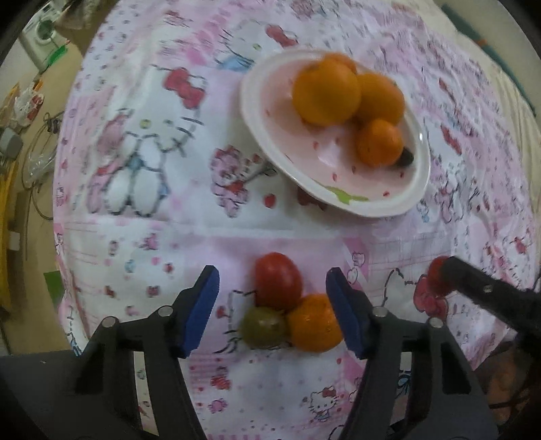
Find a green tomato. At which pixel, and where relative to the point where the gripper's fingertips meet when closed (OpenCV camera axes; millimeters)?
[264,327], offset (-4, 32, -17)

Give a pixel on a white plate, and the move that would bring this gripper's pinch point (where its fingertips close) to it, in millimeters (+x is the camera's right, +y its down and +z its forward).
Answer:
(271, 142), offset (0, -88, 12)

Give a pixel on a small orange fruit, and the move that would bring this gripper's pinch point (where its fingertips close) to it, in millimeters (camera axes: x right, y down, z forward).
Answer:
(313,323), offset (26, 31, -16)

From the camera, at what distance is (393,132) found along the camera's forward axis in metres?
0.148

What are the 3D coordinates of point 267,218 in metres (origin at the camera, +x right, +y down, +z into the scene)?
(-0.003, 0.001, 0.150)

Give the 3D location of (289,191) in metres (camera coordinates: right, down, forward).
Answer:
(0.013, -0.019, 0.155)

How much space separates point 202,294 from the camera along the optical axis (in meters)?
0.089

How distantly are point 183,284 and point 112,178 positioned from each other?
0.309 ft

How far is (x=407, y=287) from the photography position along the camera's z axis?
0.157 metres

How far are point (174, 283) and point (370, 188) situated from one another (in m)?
0.171

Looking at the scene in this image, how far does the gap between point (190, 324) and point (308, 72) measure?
0.594ft

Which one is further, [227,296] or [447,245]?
[447,245]

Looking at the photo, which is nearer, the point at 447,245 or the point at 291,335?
the point at 291,335

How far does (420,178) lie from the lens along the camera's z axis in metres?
0.163

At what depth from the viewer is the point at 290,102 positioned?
17.3 cm

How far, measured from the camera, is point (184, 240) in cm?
13.2

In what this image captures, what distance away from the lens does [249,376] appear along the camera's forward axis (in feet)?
0.388

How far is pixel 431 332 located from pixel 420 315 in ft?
0.432

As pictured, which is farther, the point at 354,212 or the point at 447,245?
the point at 447,245

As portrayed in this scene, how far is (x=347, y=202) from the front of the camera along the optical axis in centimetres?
14.0
